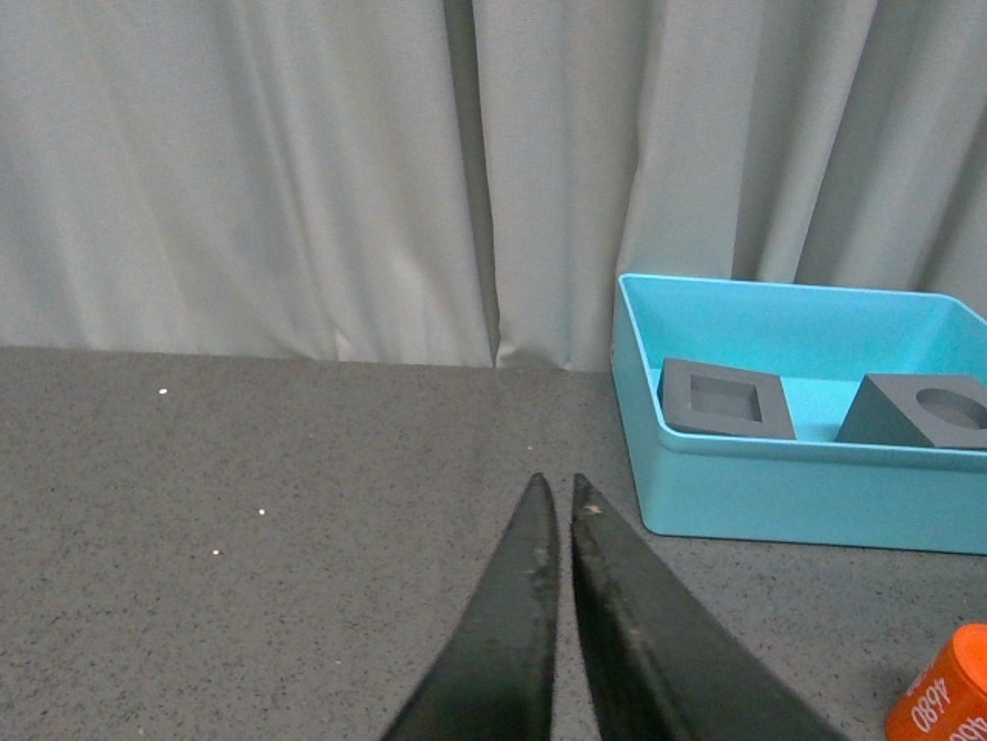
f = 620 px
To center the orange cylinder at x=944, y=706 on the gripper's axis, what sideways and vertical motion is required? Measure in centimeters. 20.8 to the right and 21.7 down
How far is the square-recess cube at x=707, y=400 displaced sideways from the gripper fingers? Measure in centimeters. 15.2 to the right
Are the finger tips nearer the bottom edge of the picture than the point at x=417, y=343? yes
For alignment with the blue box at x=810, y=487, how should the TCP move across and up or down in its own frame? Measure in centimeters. 20.1 to the right and 19.8 down
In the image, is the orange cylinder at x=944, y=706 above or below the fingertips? below
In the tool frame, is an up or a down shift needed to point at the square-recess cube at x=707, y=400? down
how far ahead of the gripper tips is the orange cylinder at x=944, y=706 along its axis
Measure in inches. 3.9
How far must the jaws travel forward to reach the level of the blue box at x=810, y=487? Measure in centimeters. 23.7
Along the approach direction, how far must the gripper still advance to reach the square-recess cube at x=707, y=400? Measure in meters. 0.316
